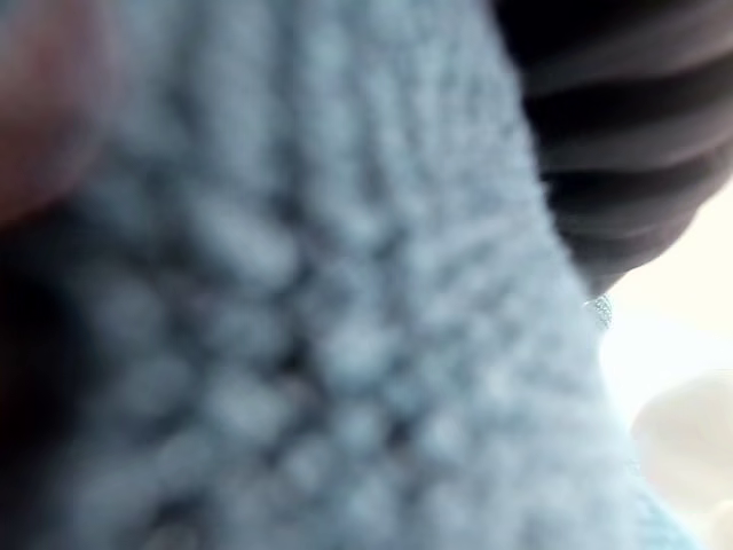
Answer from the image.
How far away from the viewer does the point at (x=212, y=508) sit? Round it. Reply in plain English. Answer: Somewhere near 3 centimetres.
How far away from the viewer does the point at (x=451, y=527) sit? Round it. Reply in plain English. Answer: Somewhere near 4 centimetres.
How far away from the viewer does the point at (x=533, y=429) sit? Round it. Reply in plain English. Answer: Somewhere near 4 centimetres.
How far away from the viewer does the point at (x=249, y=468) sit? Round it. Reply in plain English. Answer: Somewhere near 4 centimetres.
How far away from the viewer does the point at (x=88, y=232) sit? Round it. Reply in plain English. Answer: Somewhere near 3 centimetres.
